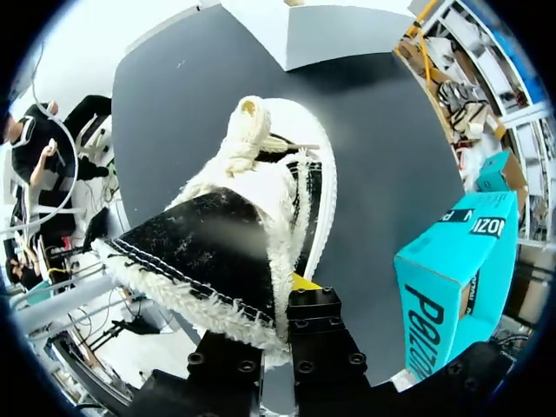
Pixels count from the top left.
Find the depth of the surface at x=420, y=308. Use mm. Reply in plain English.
About 192 millimeters from the camera.
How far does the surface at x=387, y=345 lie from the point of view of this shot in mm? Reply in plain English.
262 millimeters from the camera.
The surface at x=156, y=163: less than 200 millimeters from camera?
Nope.
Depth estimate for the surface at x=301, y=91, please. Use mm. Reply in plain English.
I'd say 259 millimeters.
